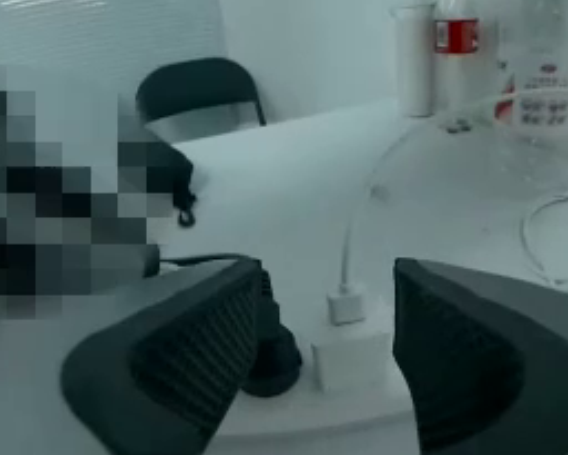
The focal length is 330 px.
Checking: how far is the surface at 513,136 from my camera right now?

Its depth is about 281 mm.

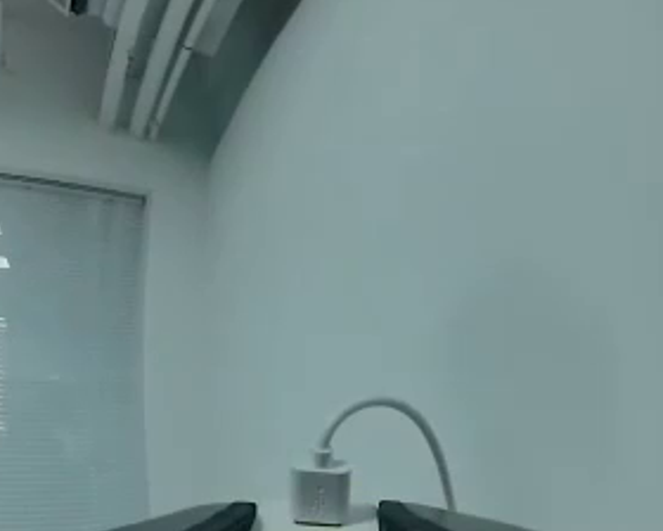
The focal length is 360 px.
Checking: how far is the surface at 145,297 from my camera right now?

Its depth is about 1437 mm.

